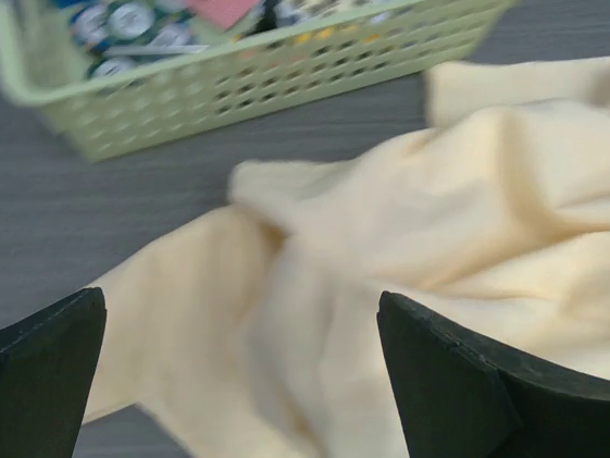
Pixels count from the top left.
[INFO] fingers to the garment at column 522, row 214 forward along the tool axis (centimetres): 8.9
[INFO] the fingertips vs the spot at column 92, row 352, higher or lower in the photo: higher
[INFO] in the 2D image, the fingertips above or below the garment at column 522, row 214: below
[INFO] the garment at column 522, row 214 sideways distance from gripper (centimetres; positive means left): -14.9
